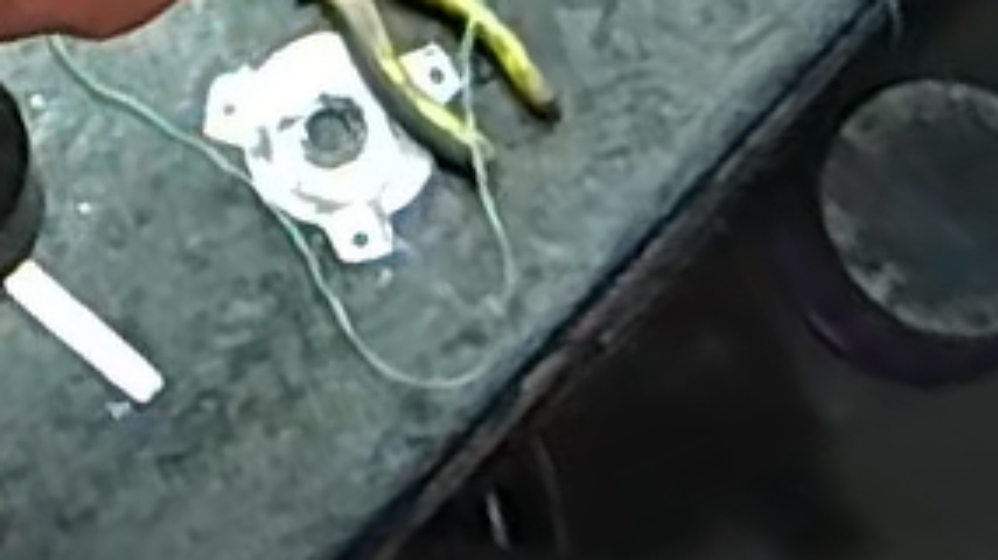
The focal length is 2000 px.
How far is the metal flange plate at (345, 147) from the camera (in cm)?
73.0
